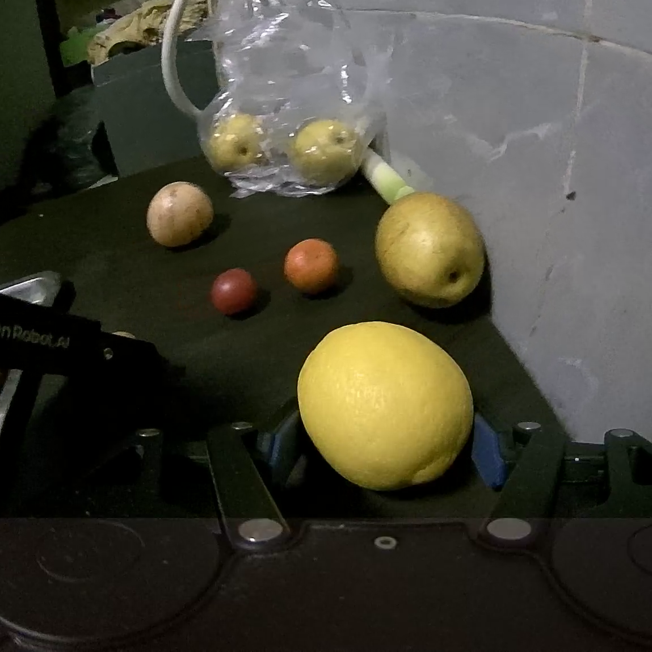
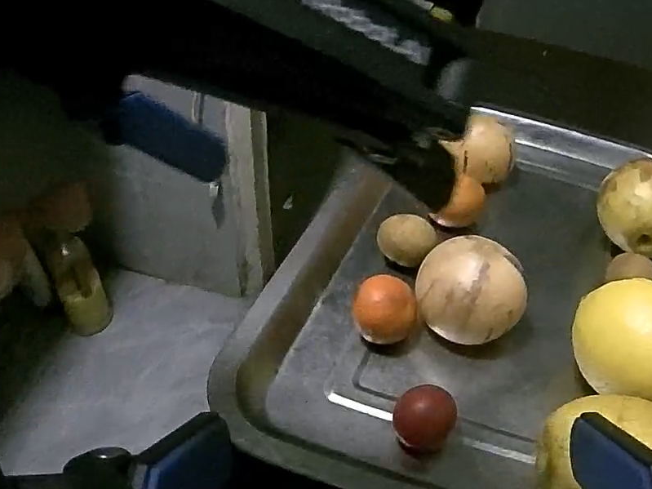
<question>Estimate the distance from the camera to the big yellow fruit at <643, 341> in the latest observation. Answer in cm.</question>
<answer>23.0 cm</answer>
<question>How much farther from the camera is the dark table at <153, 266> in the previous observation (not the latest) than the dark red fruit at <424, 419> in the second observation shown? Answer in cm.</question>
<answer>4.2 cm</answer>
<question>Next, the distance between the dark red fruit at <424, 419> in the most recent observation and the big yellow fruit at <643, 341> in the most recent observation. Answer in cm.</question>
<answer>9.2 cm</answer>
